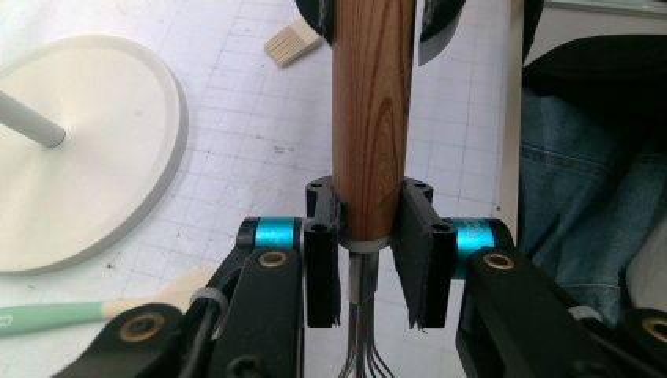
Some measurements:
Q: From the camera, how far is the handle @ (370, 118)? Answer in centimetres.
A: 8.9 cm
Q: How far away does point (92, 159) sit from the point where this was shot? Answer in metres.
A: 0.259 m
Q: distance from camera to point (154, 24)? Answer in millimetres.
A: 318 mm
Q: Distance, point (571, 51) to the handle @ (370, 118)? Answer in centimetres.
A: 31.9 cm
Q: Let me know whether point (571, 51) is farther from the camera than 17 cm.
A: Yes
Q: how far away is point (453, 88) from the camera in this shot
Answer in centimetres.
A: 26.7 cm
